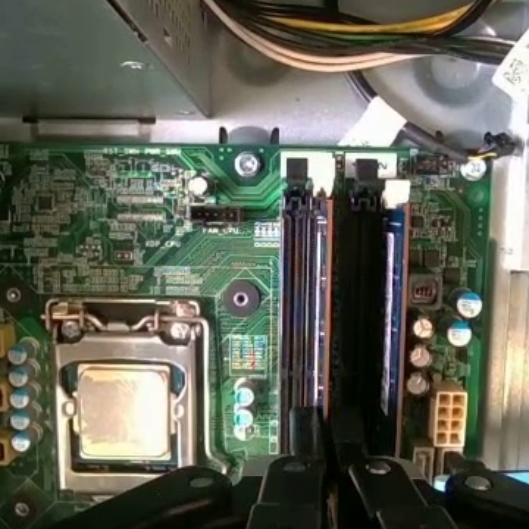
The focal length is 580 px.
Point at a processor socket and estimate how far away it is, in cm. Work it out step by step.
Location: (124, 400)
Opposite edges: (123, 365), (123, 460)
Size in pixels = 460 − 365 = 95 px
True size ≈ 3.2 cm
Distance = focal length × true size / size in pixels = 580 × 3.2 / 95 = 19.5 cm
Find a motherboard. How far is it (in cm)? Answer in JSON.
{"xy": [59, 324], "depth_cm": 18.9}
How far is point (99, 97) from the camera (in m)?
0.15
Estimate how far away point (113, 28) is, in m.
0.09
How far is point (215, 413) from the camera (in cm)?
19.5
